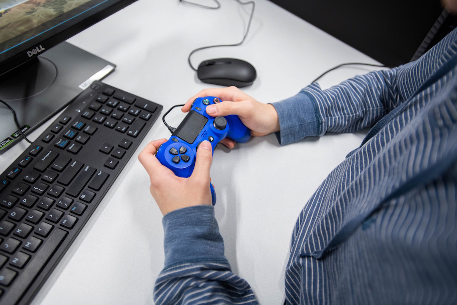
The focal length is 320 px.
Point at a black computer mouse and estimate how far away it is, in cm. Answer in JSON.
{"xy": [227, 72], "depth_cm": 59.1}
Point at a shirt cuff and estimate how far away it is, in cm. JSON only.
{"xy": [192, 237], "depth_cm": 39.5}
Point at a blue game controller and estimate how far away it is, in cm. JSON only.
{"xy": [196, 134], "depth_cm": 46.5}
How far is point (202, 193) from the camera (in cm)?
42.2
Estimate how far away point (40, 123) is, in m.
0.50
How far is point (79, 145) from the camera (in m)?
0.47
